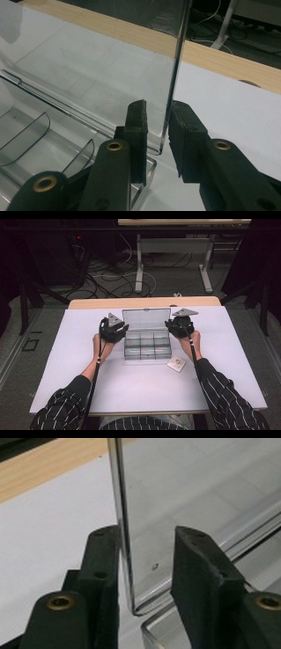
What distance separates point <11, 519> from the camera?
247 mm
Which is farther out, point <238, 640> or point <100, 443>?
point <100, 443>
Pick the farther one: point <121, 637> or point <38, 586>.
point <38, 586>
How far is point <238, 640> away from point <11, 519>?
212 mm
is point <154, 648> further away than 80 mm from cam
yep
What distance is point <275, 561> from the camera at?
203 mm
